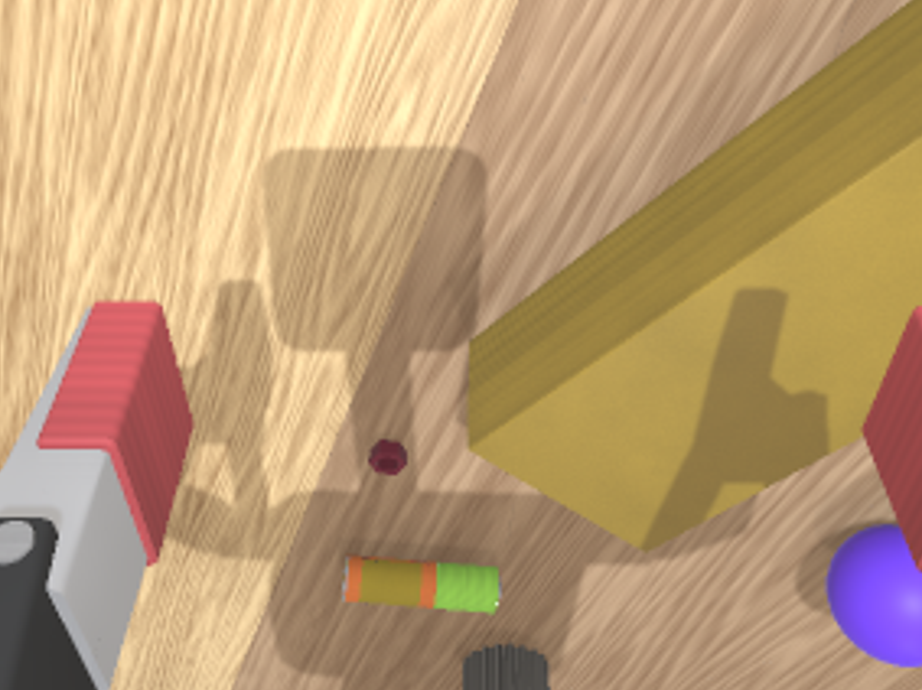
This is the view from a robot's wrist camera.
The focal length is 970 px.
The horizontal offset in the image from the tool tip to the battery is 0.7 inches left.
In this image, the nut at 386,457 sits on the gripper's left.
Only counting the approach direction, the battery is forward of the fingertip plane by 3.0 inches.
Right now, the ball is 7.9 inches from the gripper tips.
